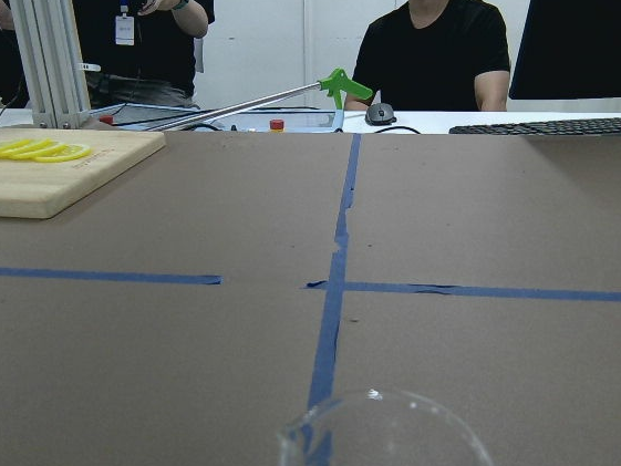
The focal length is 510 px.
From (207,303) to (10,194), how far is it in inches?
9.25

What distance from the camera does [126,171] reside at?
0.54 meters

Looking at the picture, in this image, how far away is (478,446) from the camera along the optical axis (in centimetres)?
20.3

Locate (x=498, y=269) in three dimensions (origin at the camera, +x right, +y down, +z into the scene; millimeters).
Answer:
(123, 24, 334)

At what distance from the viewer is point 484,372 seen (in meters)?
0.24

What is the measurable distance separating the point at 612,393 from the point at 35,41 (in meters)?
0.71

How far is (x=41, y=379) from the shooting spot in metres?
0.24

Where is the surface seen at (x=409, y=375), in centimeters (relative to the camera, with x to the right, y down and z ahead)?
(4.6, 6.7, 24.1)

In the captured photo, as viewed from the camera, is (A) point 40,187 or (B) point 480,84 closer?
(A) point 40,187

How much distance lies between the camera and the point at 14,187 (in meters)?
0.44

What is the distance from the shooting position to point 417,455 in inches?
7.82

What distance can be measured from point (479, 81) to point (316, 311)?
4.712 feet

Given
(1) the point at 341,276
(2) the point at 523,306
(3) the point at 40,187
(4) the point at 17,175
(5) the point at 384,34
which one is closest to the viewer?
(2) the point at 523,306

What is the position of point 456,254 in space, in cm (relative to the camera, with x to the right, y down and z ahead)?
(10.1, 1.5, 35.4)

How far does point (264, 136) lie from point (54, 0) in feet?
0.99

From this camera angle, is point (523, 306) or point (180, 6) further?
point (180, 6)

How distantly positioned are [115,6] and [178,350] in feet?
5.27

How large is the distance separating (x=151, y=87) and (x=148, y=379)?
152.9 centimetres

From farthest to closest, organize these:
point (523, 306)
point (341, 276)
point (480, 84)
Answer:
point (480, 84)
point (341, 276)
point (523, 306)

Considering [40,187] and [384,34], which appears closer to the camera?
[40,187]

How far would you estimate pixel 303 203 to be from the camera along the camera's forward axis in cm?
44.7

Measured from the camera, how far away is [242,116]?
1.13 meters

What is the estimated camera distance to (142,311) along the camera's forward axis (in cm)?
29.3
